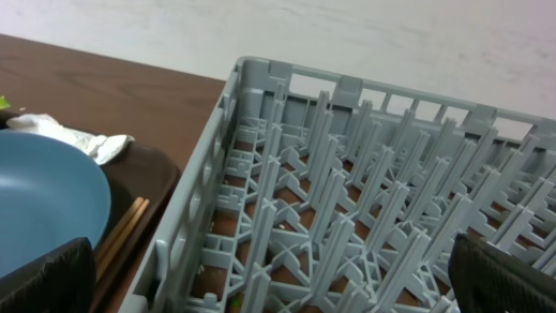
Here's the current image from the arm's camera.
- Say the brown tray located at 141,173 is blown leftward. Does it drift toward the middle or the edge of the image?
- The edge
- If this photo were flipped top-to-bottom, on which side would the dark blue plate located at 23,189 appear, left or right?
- Left
